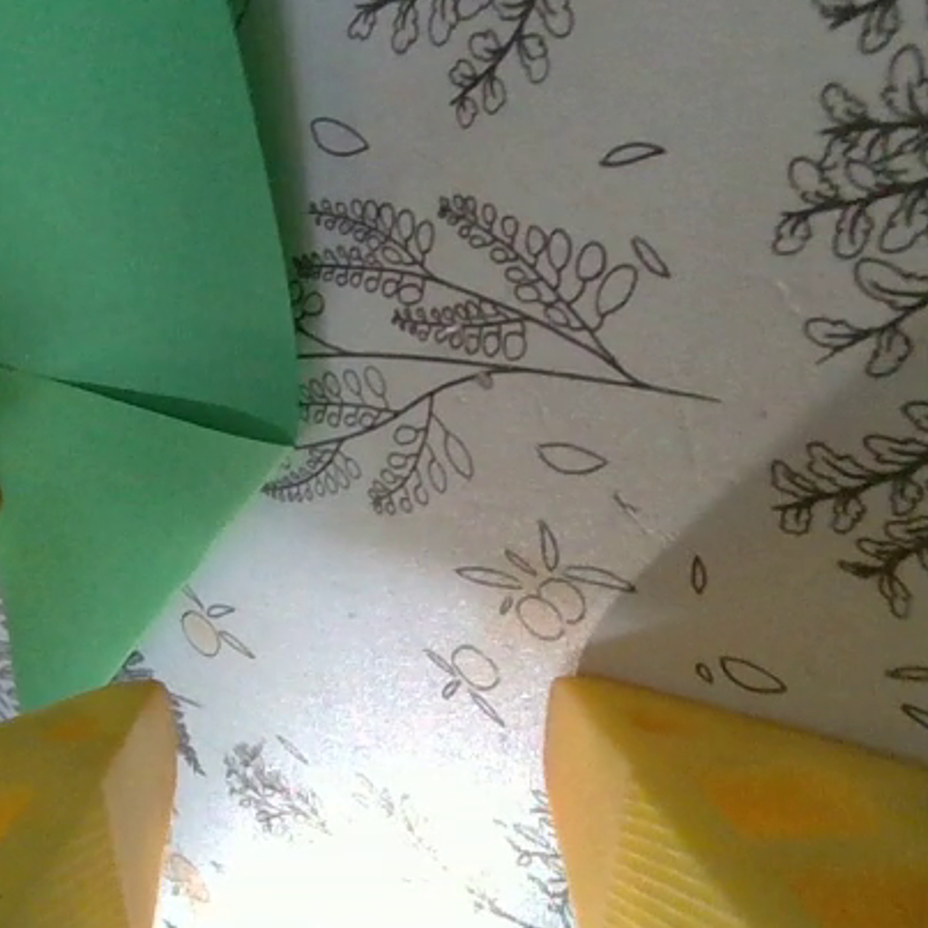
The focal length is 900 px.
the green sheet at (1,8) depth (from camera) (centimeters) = 10.8
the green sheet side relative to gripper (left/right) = left
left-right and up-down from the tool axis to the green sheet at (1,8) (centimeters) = 4.3 to the left, then 6.7 up
